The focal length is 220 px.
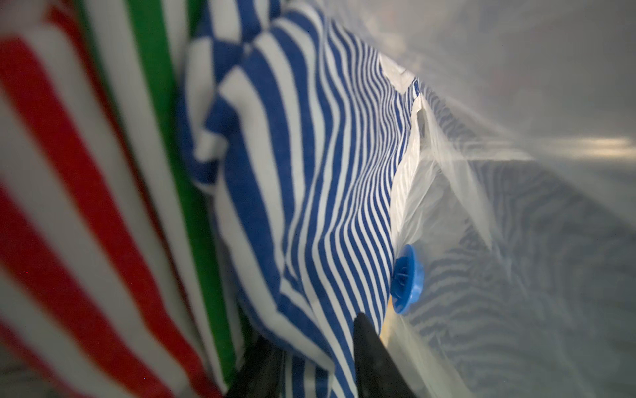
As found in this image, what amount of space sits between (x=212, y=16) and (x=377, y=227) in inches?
5.46

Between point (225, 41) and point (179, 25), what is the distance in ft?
0.034

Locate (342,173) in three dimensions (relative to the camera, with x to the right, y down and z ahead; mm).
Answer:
(12, -11, 110)

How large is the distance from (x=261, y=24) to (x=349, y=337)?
12.8 cm

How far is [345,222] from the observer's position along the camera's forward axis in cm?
12.4

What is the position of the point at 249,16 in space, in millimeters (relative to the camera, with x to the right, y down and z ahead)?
(-19, -47, 62)

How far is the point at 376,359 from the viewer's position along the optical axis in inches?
2.71

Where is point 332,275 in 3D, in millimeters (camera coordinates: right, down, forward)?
(8, 36, 112)

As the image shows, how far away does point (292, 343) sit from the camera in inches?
2.91

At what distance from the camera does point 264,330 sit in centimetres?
7.0

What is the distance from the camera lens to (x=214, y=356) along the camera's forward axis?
7.3cm

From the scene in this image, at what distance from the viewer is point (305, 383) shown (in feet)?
0.267

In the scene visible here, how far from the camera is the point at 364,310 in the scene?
135mm

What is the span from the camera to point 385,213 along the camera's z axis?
0.173m

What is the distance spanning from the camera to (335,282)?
0.373 ft
